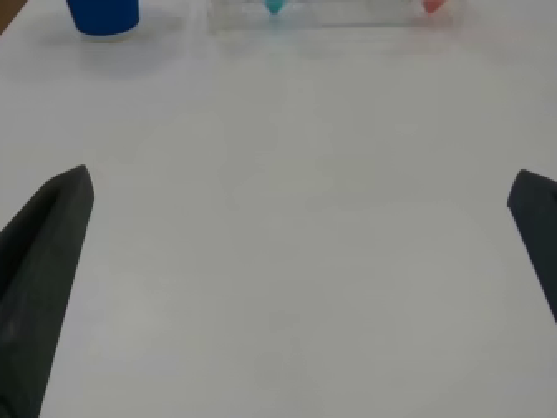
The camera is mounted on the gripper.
Query: Measure how far point x=150, y=377 and point x=173, y=98 are from each other. (Unit: cm)
Result: ~23.5 cm
Query: What's the distance to point x=42, y=9 from the camera position (cm)?
Result: Close to 53.0 cm.
Query: Guess how far point x=204, y=306 is from the lens. (Unit: cm)
Result: Close to 27.4 cm.
Query: Which of point x=173, y=98 and point x=150, y=377 is at the greater distance from the camera?
Result: It's point x=173, y=98.
Query: Camera-to-point x=227, y=306 range (cm)?
Result: About 27.5 cm from the camera.
Query: How much distance lies between point x=188, y=311 and point x=227, y=306, point to point (cm)?
Result: Roughly 2.0 cm.
Query: depth of point x=474, y=247
(Unit: cm)
Result: About 30.6 cm from the camera.
